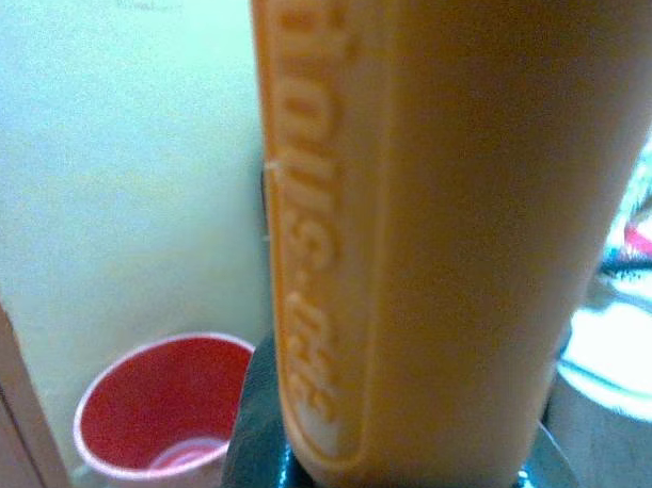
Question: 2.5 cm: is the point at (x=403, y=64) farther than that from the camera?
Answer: Yes.

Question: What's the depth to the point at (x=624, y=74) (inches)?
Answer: That's 1.7 in.

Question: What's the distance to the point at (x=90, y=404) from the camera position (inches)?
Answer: Close to 25.7 in.

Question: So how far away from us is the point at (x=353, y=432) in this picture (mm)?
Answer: I'd say 64 mm.

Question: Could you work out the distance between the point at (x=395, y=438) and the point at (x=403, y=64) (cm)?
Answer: Around 5.0 cm.

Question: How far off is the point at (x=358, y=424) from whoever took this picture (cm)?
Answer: About 6.3 cm.

